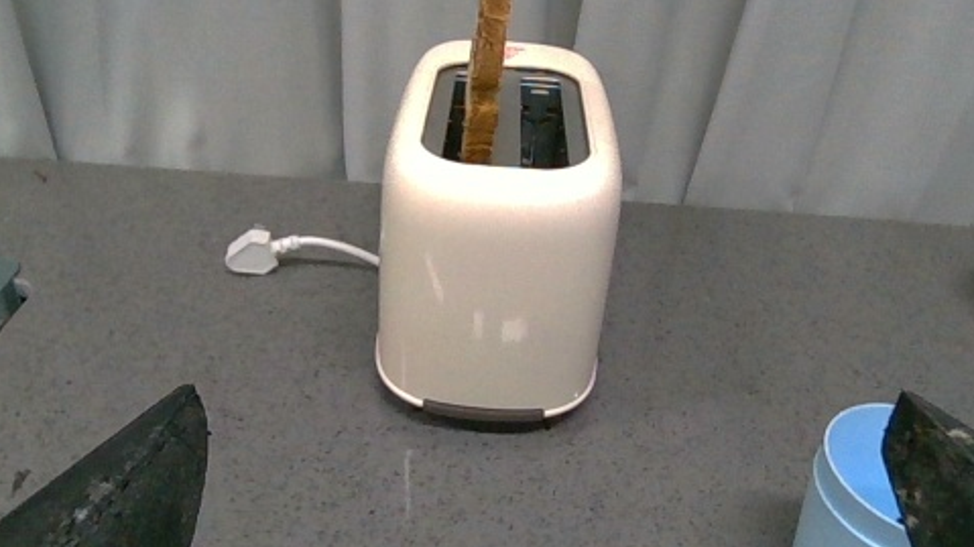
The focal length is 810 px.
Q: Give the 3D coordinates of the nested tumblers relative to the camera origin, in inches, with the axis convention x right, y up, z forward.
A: [6.8, -4.4, 13.5]
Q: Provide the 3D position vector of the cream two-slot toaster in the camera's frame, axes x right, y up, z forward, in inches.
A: [0.7, 0.2, 16.6]
